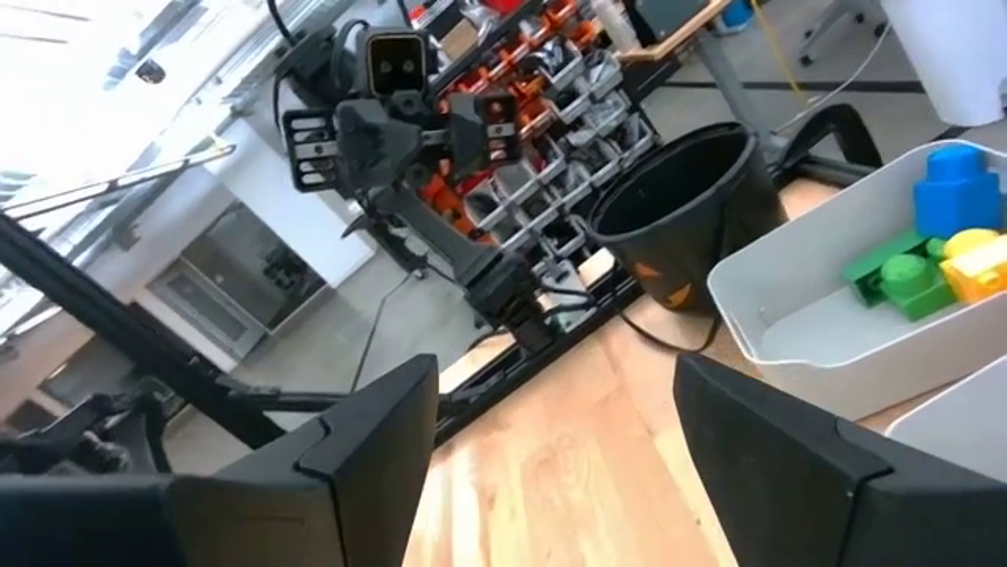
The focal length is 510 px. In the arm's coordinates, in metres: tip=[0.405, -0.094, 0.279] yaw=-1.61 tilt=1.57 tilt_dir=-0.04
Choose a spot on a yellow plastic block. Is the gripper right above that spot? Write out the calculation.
Yellow plastic block: at (973, 270)
Going straight down, the gripper lands: below the image
Offset right in the image ≈ 0.179 m
Offset up in the image ≈ 0.181 m
Image right, in the arm's axes = (cos(yaw), sin(yaw)) = (cos(-1.61), sin(-1.61)) = (-0.039, -0.999)
Image up, in the arm's axes = (-sin(yaw), cos(yaw)) = (0.999, -0.039)
Move = offset right × image right + offset up × image up = 0.179 × (-0.039, -0.999) + 0.181 × (0.999, -0.039) = (0.174, -0.186) m
Target = tip + move = (0.405, -0.094) + (0.174, -0.186) = (0.579, -0.280) m
Distance to move = √(0.174² + (-0.186)²) = 0.255 m
Lined up (within 0.02 m)? 0.255 ≥ 0.02, so no
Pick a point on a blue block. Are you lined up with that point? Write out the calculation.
Blue block: at (960, 202)
Going straight down, the gripper lands: below the image
Offset right in the image ≈ 0.219 m
Offset up in the image ≈ 0.234 m
Image right, in the arm's axes = (cos(yaw), sin(yaw)) = (cos(-1.61), sin(-1.61)) = (-0.039, -0.999)
Image up, in the arm's axes = (-sin(yaw), cos(yaw)) = (0.999, -0.039)
Move = offset right × image right + offset up × image up = 0.219 × (-0.039, -0.999) + 0.234 × (0.999, -0.039) = (0.225, -0.228) m
Target = tip + move = (0.405, -0.094) + (0.225, -0.228) = (0.630, -0.322) m
Distance to move = √(0.225² + (-0.228)²) = 0.320 m
Lined up (within 0.02 m)? 0.320 ≥ 0.02, so no
